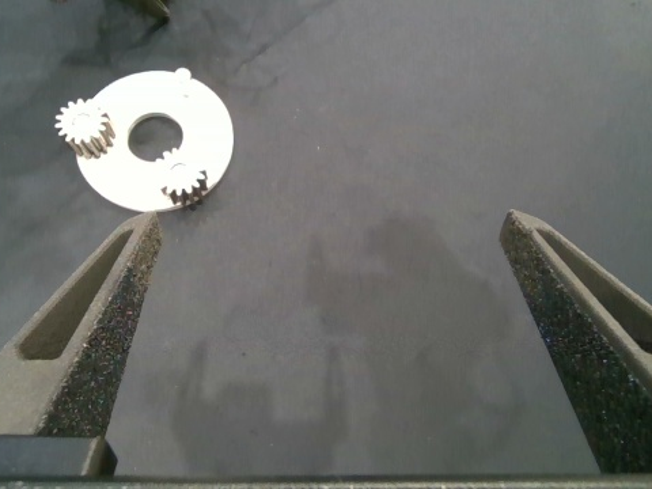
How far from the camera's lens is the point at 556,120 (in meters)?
0.457

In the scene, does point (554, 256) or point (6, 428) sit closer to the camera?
point (6, 428)

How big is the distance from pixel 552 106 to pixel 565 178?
79mm

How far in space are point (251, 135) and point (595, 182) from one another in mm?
331

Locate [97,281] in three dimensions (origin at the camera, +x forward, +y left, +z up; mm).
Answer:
(95, 51, -8)

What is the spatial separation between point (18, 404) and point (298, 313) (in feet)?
0.993

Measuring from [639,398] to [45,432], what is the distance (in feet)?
0.318

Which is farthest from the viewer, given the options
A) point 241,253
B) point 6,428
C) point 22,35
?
point 22,35

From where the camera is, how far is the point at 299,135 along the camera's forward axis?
411mm

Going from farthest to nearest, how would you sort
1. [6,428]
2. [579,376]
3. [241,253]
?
[241,253] > [579,376] > [6,428]

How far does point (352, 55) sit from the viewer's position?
44.4 cm

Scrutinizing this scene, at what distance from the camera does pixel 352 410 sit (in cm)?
35.1

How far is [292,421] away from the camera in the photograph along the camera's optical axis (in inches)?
13.45

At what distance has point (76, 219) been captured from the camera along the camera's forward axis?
0.358 m

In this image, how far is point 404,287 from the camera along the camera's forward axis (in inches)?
15.18

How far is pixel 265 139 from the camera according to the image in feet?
1.328

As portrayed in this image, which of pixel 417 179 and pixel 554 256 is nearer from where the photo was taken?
pixel 554 256

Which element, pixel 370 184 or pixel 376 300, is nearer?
pixel 376 300

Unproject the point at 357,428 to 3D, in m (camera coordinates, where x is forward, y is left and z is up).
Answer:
(0.348, -0.024, -0.144)

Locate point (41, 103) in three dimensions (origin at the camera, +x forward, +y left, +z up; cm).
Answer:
(38.2, 26.1, 12.9)

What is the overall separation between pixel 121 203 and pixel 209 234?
0.080m

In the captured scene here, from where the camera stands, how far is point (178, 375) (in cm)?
33.8

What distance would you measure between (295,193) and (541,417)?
276mm
